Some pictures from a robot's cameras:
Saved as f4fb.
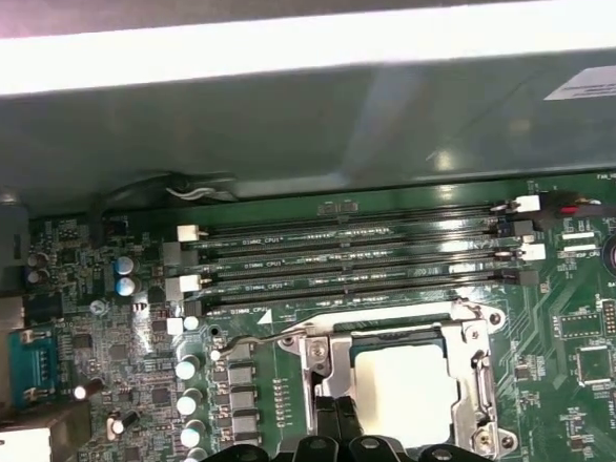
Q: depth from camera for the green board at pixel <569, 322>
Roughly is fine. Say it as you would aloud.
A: Nineteen centimetres.
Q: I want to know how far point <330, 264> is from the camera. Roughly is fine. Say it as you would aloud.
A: Eighteen centimetres.
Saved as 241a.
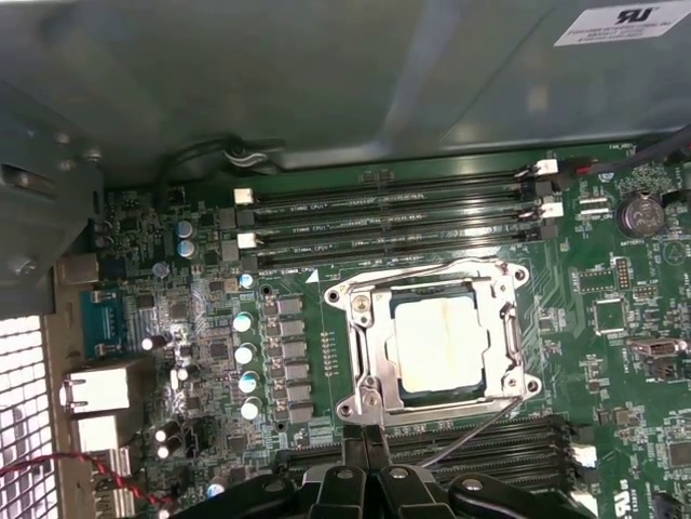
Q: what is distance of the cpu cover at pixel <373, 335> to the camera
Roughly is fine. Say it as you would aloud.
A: Twenty centimetres.
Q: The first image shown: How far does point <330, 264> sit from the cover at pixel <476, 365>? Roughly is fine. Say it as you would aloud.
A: Eight centimetres.
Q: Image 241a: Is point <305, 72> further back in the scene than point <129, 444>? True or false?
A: False.
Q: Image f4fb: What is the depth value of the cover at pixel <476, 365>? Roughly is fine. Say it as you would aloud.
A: Eighteen centimetres.
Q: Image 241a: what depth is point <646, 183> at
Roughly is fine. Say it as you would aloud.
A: Twenty-two centimetres.
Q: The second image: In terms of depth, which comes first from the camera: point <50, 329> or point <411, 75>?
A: Point <411, 75>.
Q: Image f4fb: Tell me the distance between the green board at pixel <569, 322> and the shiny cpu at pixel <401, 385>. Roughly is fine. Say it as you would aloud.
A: Eight centimetres.
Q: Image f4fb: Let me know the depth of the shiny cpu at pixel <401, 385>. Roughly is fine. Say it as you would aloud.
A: Eighteen centimetres.
